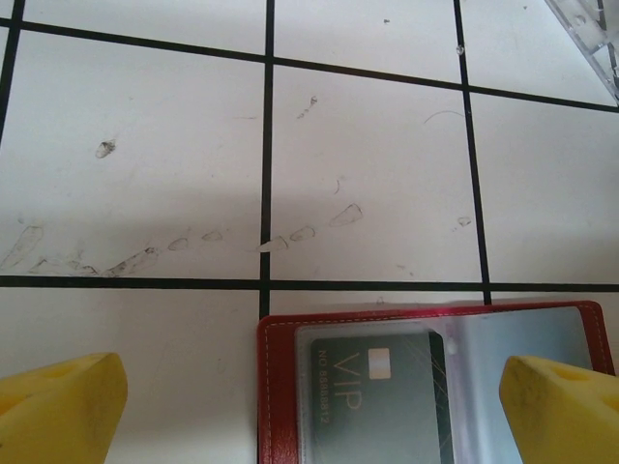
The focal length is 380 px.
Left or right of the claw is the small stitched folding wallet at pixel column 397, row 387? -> Going by the photo, right.
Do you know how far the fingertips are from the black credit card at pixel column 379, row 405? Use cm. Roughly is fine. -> roughly 6 cm
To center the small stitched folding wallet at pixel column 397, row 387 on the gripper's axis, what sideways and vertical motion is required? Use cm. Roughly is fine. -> Go 3 cm to the right and 4 cm down.
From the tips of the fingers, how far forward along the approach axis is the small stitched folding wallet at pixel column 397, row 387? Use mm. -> Roughly 34 mm.
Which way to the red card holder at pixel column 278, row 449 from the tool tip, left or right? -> Should be left.
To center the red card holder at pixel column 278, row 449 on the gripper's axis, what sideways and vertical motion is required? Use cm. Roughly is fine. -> To line the gripper up with the red card holder at pixel column 278, row 449 in its own frame, it should move 1 cm to the left and 5 cm down.
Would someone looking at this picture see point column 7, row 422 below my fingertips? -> Yes.
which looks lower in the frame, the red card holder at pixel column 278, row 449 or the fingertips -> The red card holder at pixel column 278, row 449 is lower in the frame.
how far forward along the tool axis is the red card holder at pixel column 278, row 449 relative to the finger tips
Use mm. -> I'd say 16 mm.
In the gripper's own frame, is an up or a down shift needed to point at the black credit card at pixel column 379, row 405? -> To aim directly at the black credit card at pixel column 379, row 405, the end effector must shift, in its own frame, down.
